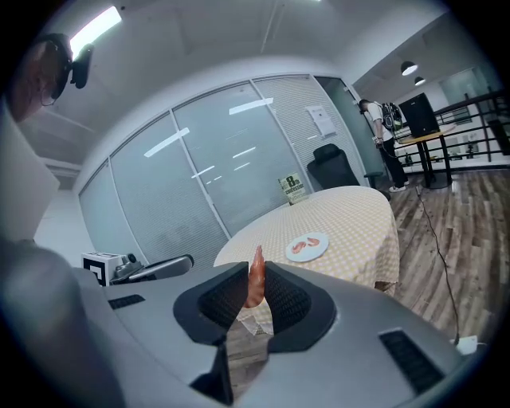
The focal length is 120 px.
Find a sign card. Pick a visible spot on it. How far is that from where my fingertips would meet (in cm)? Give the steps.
Where the fingertips would meet: pixel (248, 260), depth ≈ 10.7 cm
Sign card: pixel (292, 189), depth ≈ 95.8 cm
Forward = object depth − fingertip depth = 95.8 − 10.7 = 85.1 cm
Right of the fingertips ≈ 30.8 cm
Down from the fingertips ≈ -17.0 cm
Total distance = √(forward² + right² + down²) = √(85.1² + 30.8² + (-17.0)²) = 92.1 cm
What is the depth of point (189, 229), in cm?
115.1
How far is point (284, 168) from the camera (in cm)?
127.8
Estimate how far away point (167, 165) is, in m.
1.097
